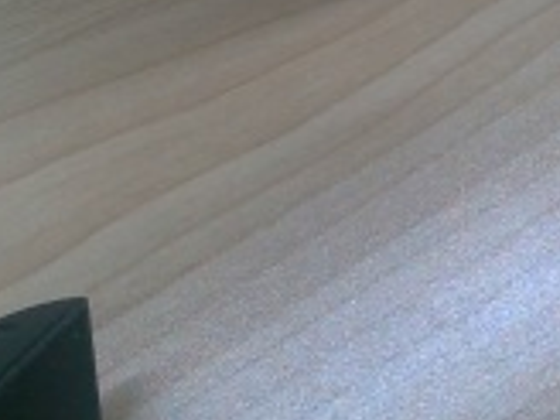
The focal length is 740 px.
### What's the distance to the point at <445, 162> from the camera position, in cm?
Roughly 13.9 cm.

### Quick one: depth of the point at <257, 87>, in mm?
Roughly 154 mm.

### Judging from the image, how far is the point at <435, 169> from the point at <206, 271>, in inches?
Roughly 1.8 in.

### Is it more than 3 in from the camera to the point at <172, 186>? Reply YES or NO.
YES.

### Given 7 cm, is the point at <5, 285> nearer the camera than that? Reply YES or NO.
NO.

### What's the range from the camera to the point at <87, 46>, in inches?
Roughly 6.6 in.

